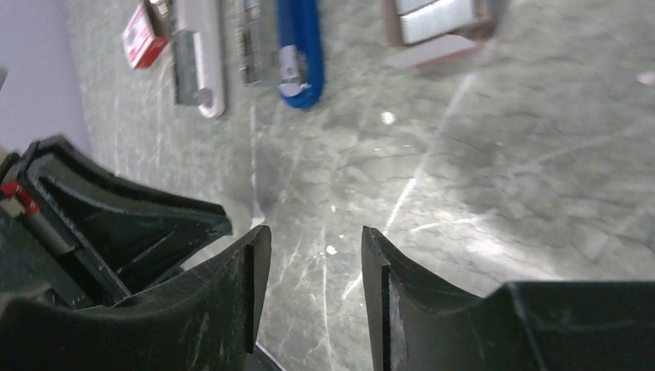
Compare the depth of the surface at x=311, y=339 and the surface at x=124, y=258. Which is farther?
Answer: The surface at x=311, y=339
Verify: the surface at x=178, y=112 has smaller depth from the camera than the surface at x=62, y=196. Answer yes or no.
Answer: No
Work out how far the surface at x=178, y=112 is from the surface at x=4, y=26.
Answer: Approx. 41.2 centimeters
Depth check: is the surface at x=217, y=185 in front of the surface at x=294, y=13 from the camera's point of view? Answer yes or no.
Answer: No
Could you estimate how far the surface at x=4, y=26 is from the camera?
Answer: Approx. 53.7 centimeters
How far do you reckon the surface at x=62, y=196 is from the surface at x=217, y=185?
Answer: Approx. 13.6 centimeters
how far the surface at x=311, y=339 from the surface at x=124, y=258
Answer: Approx. 14.2 centimeters
